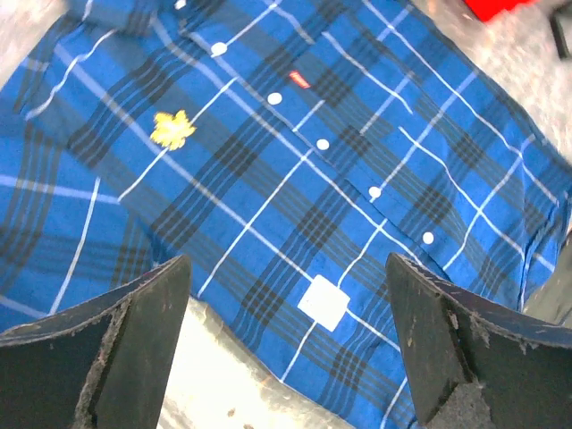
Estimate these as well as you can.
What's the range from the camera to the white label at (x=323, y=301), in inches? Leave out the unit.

15.5

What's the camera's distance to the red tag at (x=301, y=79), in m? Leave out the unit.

0.423

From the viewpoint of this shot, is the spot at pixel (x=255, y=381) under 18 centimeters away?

no

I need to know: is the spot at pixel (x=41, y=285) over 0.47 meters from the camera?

no

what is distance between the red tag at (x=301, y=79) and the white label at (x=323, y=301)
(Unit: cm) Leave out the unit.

26.5

